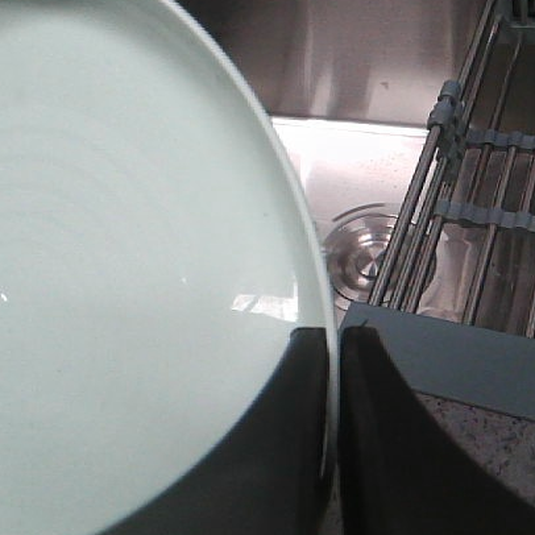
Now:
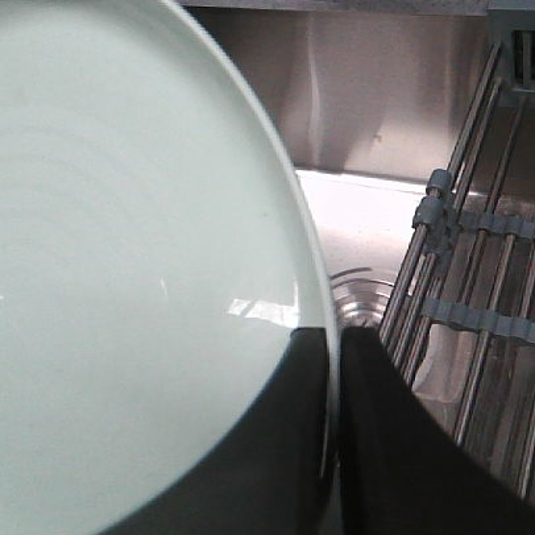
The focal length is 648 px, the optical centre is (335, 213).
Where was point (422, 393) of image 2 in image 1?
[431, 309]
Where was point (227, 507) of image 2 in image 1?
on the gripper
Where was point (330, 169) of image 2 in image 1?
[336, 119]
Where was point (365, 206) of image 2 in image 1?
[371, 150]
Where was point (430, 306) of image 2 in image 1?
[442, 206]
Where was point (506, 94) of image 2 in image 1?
[505, 30]
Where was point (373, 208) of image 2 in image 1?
[379, 152]
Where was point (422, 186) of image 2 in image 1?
[424, 131]
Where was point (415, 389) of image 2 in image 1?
[424, 304]
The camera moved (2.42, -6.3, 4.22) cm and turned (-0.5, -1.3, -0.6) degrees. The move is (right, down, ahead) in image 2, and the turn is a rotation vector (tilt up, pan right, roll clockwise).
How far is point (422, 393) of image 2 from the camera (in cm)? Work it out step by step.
Match in image 1: (431, 309)
Lens distortion: small
Corrected for the turn = (431, 309) rotated by (0.5, 1.3, 0.6) degrees = (445, 305)
Shift in y = 305 - 393 = -88 px
Pixels from centre = 305 - 213 = 92 px
Depth = (focal length * move down - pixels from centre * move ahead) / shift = (648 * (-6.3) - 92 * 4.22) / (-88) = (-4082.4 - 388.24) / (-88) = -4470.64 / (-88) = 50.8 cm
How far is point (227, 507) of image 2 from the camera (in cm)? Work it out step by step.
Match in image 1: it moves with the camera, so can't triangulate
Estimated depth ≈ 6.3 cm
